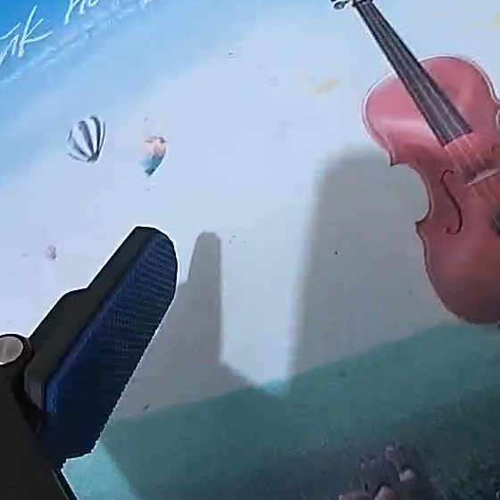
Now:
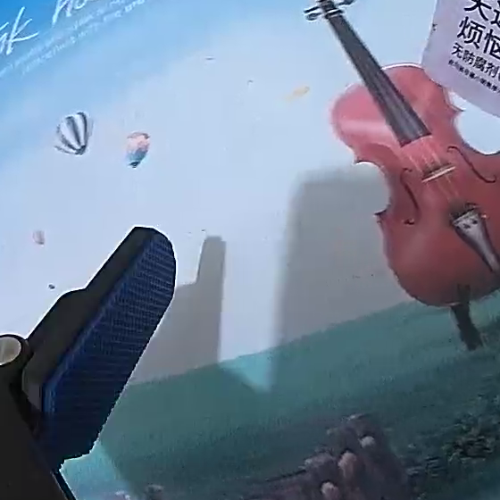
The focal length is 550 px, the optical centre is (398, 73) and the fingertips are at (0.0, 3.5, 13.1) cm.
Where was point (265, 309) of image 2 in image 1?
[293, 328]
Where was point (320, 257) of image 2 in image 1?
[350, 271]
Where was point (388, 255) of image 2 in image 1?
[428, 269]
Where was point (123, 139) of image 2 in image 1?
[139, 144]
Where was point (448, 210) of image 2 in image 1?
[494, 216]
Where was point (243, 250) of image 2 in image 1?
[265, 262]
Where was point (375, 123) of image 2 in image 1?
[412, 121]
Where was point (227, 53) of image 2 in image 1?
[248, 47]
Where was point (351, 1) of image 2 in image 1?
out of view
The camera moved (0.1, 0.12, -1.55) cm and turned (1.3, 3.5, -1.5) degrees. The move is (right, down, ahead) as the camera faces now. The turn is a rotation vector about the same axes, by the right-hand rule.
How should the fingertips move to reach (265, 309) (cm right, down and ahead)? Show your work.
In image 1: (293, 328)
Lens distortion: noticeable, but triangulation still works here
Corrected for the turn = (293, 328) rotated by (-1.3, -3.5, 1.5) degrees = (249, 344)
Parallax in y = 344 - 309 = 35 px
Pixels from centre = 344 - 73 = 271 px
Depth = (focal length * move down - pixels from centre * move ahead) / parallax = (550 * 0.12 - 271 * (-1.55)) / 35 = (66 - (-420.05)) / 35 = 486.05 / 35 = 13.9 cm
Right of the camera: about -3.7 cm
Down from the camera: about 6.5 cm
From the fingertips = (right, down, depth) - fingertips = (-3.7, 6.5, 13.9) - (0.0, 3.5, 13.1) = (-3.7, 3.0, 0.8) cm
Between the fingers? no
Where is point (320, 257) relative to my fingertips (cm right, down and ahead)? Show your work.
In image 1: (350, 271)
Lens distortion: small
Corrected for the turn = (350, 271) rotated by (-1.3, -3.5, 1.5) degrees = (310, 285)
Parallax in y = 285 - 257 = 28 px
Pixels from centre = 285 - 73 = 212 px
Depth = (focal length * move down - pixels from centre * move ahead) / parallax = (550 * 0.12 - 212 * (-1.55)) / 28 = (66 - (-328.6)) / 28 = 394.6 / 28 = 14.1 cm
Right of the camera: about -2.1 cm
Down from the camera: about 5.0 cm
From the fingertips = (right, down, depth) - fingertips = (-2.1, 5.0, 14.1) - (0.0, 3.5, 13.1) = (-2.1, 1.5, 1.0) cm
Between the fingers? maybe
